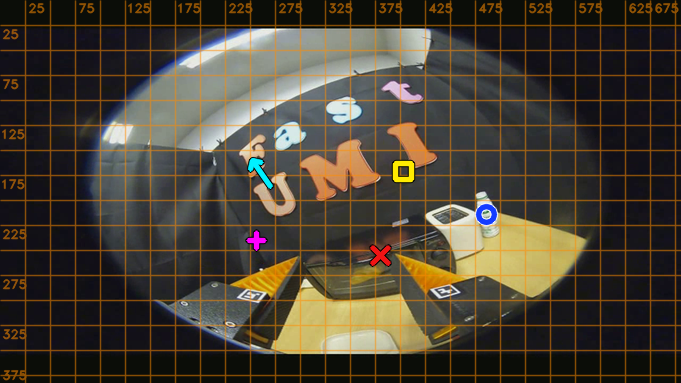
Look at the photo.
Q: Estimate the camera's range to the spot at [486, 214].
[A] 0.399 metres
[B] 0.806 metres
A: A
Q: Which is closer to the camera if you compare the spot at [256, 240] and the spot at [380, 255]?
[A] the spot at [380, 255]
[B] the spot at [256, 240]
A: A
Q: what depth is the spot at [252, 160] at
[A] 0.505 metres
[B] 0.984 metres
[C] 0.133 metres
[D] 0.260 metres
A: B
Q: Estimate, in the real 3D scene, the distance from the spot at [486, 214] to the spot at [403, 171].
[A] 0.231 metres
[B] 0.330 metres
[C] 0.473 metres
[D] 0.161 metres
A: C
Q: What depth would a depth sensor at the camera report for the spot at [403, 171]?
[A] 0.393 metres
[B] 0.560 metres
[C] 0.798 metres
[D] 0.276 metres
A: C
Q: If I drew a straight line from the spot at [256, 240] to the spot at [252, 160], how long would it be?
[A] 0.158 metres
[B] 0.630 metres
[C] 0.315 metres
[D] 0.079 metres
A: B
